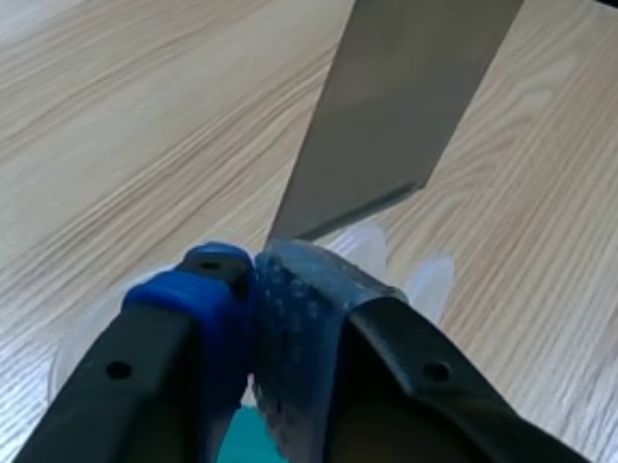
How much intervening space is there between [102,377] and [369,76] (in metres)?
0.068

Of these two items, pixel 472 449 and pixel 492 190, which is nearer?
pixel 472 449

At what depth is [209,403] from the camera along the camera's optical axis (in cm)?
10.4

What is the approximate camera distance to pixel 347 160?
5.70 inches

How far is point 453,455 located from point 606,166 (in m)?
0.394

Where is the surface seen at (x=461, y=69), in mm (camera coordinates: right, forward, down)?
(25, 148, -27)

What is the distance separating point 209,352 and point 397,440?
0.026 meters

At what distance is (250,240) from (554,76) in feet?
0.789

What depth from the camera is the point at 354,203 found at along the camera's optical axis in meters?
0.156

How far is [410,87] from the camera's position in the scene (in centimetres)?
14.2

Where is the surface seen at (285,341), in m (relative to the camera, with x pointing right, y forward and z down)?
(-0.003, 0.107, 0.014)

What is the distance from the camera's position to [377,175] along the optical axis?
0.505 feet

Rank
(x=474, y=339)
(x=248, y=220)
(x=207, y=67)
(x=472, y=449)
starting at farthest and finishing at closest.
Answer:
1. (x=207, y=67)
2. (x=248, y=220)
3. (x=474, y=339)
4. (x=472, y=449)

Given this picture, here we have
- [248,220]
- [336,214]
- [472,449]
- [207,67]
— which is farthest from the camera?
[207,67]

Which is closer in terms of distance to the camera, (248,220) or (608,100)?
(248,220)

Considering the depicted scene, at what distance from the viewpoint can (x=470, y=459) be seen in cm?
7.9

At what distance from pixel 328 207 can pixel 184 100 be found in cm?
29.5

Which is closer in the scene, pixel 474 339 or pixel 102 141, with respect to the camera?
pixel 474 339

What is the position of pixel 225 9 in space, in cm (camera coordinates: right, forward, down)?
(-5.1, 51.3, -13.4)

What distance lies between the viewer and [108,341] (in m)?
0.093

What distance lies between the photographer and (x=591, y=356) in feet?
1.128

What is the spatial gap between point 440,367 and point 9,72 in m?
0.388

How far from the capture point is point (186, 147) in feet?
1.320
